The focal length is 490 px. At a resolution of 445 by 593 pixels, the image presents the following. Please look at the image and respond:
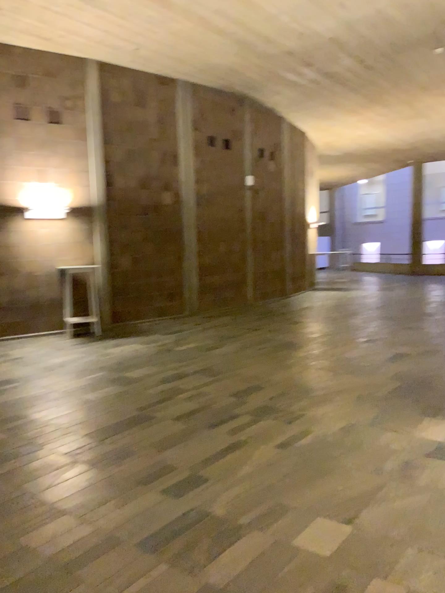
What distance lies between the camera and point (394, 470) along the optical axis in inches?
120

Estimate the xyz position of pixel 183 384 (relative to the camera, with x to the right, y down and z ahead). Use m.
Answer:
(-0.39, 0.95, 4.97)

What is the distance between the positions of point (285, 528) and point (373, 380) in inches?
107

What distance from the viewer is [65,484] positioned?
9.76 feet

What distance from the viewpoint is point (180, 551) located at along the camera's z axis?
230 centimetres

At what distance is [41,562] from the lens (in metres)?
2.25

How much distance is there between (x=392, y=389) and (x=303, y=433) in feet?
4.43

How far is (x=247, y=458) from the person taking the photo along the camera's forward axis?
3.28 m

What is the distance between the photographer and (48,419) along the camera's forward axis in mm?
4090

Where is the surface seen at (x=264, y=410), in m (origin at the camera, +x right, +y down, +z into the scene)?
(0.36, 1.02, 4.19)

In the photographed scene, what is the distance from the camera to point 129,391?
189 inches

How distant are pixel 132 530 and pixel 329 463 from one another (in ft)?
4.40

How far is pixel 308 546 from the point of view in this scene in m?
2.31

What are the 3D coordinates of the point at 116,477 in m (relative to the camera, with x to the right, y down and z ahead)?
(-0.65, 1.16, 3.05)

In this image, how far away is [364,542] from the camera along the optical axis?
2.34m
